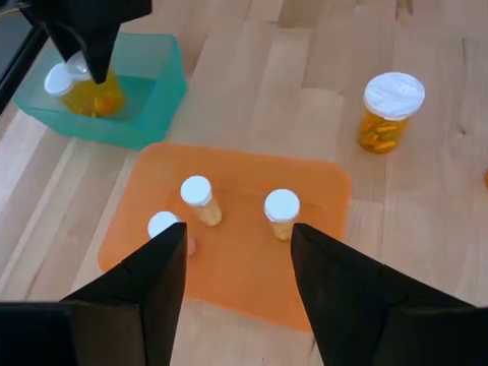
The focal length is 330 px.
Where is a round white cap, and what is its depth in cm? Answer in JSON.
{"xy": [195, 188], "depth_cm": 28.2}
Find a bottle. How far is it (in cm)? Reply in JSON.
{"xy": [393, 95], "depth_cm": 27.6}
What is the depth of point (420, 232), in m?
0.28
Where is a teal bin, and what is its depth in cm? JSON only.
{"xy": [145, 61], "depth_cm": 42.4}
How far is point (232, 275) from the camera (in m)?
0.31
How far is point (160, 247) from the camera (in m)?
0.09
